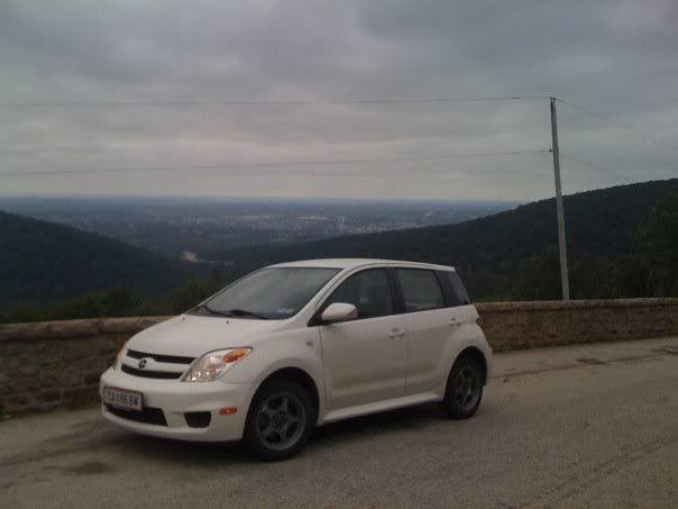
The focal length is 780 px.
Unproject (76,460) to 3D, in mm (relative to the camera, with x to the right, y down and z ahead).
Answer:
(-2082, 1632, 6191)

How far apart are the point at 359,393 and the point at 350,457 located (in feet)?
2.33

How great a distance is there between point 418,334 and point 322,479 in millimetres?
2254

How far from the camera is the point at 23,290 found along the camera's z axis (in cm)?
5425

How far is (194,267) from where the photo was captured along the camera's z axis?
55.0 metres

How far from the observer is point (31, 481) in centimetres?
559

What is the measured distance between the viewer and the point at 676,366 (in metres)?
14.0

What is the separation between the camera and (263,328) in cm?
636

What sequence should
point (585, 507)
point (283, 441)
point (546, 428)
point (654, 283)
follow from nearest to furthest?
point (585, 507) < point (283, 441) < point (546, 428) < point (654, 283)

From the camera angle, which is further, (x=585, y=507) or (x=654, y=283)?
(x=654, y=283)

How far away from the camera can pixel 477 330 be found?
8469 millimetres

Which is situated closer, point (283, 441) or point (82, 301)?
point (283, 441)

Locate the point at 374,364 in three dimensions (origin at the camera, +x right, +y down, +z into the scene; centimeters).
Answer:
(32, 100, 710)

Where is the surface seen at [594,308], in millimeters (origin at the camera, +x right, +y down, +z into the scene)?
(6129, 1293, 18703)

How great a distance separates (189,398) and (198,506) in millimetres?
1007

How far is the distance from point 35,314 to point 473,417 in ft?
92.3

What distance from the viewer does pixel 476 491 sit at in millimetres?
5500

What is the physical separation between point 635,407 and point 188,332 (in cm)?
561

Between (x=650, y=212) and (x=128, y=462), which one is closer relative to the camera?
(x=128, y=462)

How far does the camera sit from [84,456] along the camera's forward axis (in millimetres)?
6289

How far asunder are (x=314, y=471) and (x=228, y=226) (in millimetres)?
73747

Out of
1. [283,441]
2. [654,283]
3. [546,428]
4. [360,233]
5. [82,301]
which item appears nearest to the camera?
[283,441]

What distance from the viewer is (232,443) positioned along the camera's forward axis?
596cm
